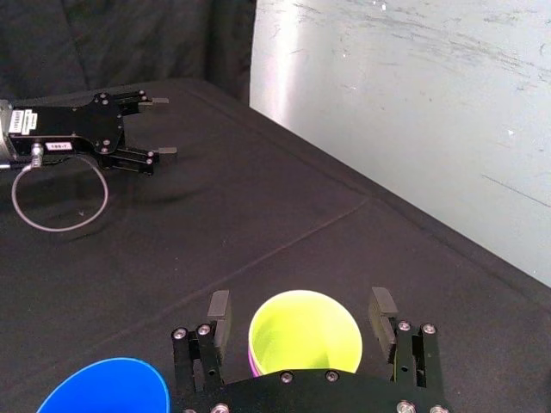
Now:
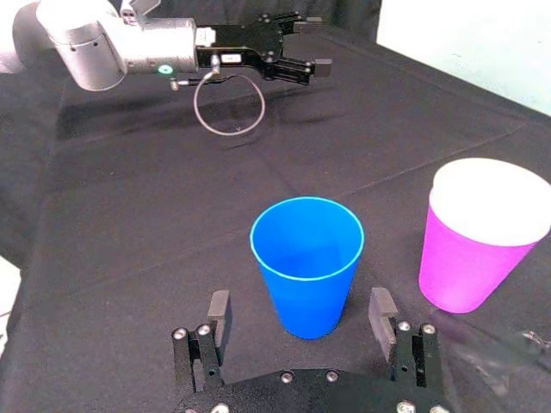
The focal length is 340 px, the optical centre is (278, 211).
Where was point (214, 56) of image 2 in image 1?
[36, 144]
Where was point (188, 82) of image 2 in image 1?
[9, 165]
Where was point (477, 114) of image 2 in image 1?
[329, 187]
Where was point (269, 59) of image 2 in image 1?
[104, 150]
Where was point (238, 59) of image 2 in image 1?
[69, 147]
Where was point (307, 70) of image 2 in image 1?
[149, 161]
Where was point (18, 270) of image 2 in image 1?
out of view
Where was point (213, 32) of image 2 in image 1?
[35, 116]
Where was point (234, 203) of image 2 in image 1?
[64, 320]
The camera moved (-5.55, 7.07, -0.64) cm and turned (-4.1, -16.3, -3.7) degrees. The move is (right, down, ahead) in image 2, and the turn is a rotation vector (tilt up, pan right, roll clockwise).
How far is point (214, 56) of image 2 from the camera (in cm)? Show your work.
Match in image 1: (36, 144)
Lens distortion: small
Without the rotation = (36, 144) rotated by (4.1, 16.3, 3.7) degrees = (162, 119)
Disparity in y = 119 − 56 = 63 px
Pixels from centre = 119 − 211 = -92 px
Depth = (focal length × move down − pixels from centre × move ahead) / disparity = (340 × 7.07 − (-92) × (-0.64)) / 63 = (2403.8 − 58.88) / 63 = 2344.92 / 63 = 37.2 cm
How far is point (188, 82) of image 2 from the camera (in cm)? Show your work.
Match in image 1: (9, 165)
Lens distortion: small
Without the rotation = (9, 165) rotated by (4.1, 16.3, 3.7) degrees = (142, 137)
Disparity in y = 137 − 82 = 55 px
Pixels from centre = 137 − 211 = -74 px
Depth = (focal length × move down − pixels from centre × move ahead) / disparity = (340 × 7.07 − (-74) × (-0.64)) / 55 = (2403.8 − 47.36) / 55 = 2356.44 / 55 = 42.8 cm
